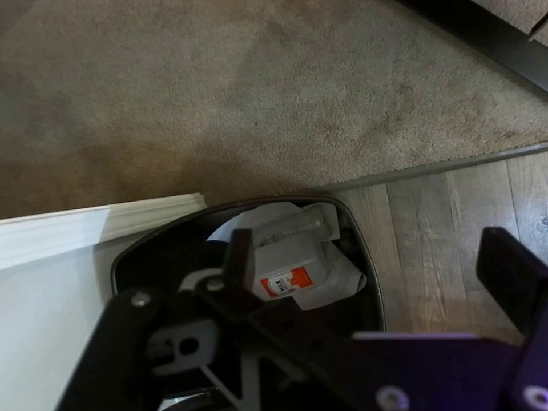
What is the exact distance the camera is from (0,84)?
1335 mm

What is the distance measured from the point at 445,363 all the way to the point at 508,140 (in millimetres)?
1108

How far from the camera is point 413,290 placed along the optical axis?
1123 mm

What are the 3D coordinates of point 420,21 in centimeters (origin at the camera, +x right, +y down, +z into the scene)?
(37.2, -46.6, 104.9)

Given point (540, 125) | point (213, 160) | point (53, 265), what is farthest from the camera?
point (213, 160)

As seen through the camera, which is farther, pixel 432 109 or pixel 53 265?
pixel 432 109

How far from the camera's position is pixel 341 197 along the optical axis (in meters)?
1.144

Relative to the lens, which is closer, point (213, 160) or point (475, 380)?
point (475, 380)

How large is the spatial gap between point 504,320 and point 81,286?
1006mm

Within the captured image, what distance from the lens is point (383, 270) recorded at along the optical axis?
113.7cm

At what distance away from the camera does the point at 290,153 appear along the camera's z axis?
1.160 metres

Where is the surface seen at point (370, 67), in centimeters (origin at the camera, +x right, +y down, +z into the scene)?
(25.2, -36.3, 108.8)

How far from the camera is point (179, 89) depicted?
1.211 m

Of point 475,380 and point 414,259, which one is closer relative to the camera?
point 475,380

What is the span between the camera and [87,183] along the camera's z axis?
1.305 meters

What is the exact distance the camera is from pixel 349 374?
7.4 cm

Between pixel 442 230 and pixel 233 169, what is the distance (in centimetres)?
59.6

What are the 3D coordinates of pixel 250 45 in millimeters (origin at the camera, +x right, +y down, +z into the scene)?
(-63, -438, 1154)

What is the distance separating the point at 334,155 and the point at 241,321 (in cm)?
106.5

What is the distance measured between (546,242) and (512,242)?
1081 millimetres

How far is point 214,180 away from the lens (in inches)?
47.85

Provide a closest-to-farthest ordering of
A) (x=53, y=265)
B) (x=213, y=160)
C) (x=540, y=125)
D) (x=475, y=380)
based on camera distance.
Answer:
(x=475, y=380) → (x=53, y=265) → (x=540, y=125) → (x=213, y=160)

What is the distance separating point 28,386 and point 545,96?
1.185 metres
